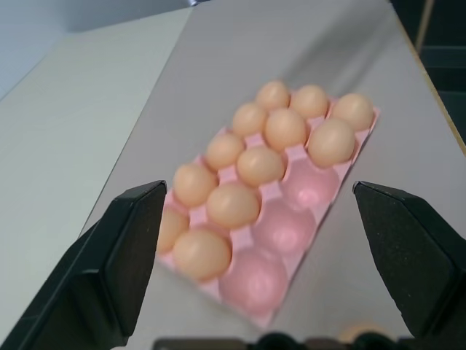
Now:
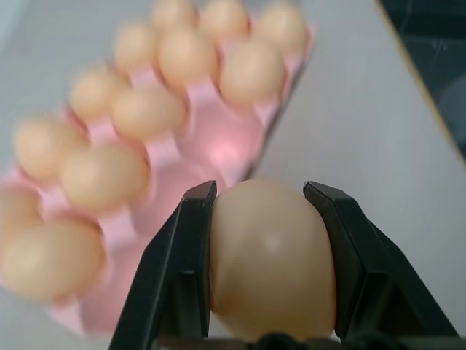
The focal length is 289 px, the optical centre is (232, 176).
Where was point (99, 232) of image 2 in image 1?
[226, 242]
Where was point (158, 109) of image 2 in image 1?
[268, 164]
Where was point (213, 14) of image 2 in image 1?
[303, 98]
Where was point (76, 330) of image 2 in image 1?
[216, 299]
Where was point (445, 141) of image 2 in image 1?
out of view
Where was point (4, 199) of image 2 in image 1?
[167, 215]
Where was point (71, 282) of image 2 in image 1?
[212, 269]
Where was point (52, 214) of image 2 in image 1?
[199, 227]
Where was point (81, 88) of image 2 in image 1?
[215, 147]
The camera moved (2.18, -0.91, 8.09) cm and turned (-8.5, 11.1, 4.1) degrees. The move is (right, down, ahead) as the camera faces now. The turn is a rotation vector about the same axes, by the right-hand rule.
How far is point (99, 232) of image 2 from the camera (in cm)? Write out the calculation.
Same point in image 1: (226, 242)
Lens distortion: small
With the camera's turn undone = (226, 242) rotated by (8.5, -11.1, -4.1) degrees = (173, 201)
Shift in x = 173 - 99 = 74 px
Pixels from centre = 173 - 232 = -59 px
Depth = (focal length · move right - pixels from centre · move ahead) / shift = (289 · 2.18 - (-59) · 8.09) / 74 = (630.02 - (-477.31)) / 74 = 1107.33 / 74 = 15.0 cm
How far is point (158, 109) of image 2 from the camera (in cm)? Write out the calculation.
Same point in image 1: (268, 164)
Lens distortion: small
With the camera's turn undone = (268, 164) rotated by (8.5, -11.1, -4.1) degrees = (209, 120)
Shift in x = 209 - 158 = 51 px
Pixels from centre = 209 - 232 = -23 px
Depth = (focal length · move right - pixels from centre · move ahead) / shift = (289 · 2.18 - (-23) · 8.09) / 51 = (630.02 - (-186.07)) / 51 = 816.09 / 51 = 16.0 cm
